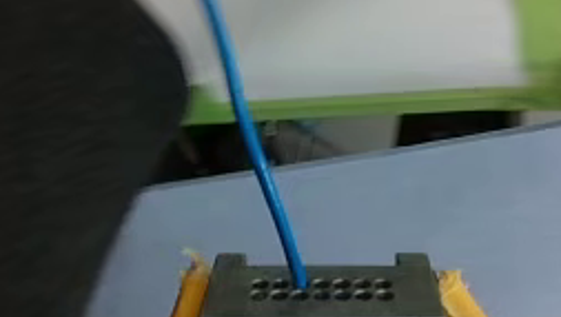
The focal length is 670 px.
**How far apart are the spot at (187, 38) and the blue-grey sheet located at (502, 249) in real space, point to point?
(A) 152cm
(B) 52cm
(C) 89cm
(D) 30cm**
(D)

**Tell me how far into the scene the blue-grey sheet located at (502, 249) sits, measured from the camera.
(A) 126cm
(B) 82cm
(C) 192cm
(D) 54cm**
(D)

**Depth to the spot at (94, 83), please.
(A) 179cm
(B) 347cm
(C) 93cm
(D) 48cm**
(D)

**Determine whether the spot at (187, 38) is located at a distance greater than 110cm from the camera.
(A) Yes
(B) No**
(B)

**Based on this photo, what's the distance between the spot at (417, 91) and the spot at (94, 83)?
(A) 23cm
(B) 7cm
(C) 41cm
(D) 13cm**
(A)

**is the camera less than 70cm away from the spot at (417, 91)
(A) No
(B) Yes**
(B)

